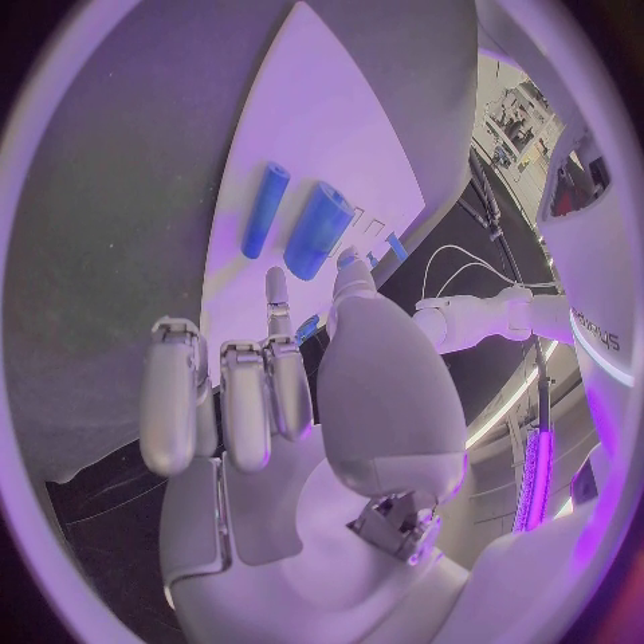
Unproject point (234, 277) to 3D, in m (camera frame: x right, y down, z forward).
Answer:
(-0.066, -0.028, 0.137)

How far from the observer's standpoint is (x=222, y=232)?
9.8cm

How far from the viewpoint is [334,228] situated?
116 millimetres

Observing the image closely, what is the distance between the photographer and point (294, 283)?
215 millimetres

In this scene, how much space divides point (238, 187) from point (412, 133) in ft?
0.56

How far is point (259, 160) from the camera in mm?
79

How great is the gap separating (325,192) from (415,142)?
0.444ft

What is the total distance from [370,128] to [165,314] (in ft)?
0.62

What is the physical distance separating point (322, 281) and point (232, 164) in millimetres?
202

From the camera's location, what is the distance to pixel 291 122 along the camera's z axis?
7.2 centimetres

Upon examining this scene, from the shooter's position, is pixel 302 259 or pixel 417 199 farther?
pixel 417 199

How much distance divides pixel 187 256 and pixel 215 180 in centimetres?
4.4

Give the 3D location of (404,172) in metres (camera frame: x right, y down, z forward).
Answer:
(0.105, -0.141, 0.171)

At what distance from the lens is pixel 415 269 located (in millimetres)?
712

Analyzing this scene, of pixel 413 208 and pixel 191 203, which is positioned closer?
pixel 191 203

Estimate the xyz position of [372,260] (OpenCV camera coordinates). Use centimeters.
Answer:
(9.1, -7.7, 27.6)

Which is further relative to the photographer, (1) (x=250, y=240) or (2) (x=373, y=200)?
(2) (x=373, y=200)

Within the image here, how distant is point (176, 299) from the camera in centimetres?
11.1

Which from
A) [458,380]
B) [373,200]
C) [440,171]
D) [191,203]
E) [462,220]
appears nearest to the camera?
[191,203]

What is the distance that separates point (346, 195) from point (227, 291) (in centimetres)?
12.5

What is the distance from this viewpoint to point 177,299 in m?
0.11

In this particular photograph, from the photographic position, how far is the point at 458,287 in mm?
617

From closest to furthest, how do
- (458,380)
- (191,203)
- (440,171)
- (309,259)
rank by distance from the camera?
(191,203)
(309,259)
(440,171)
(458,380)
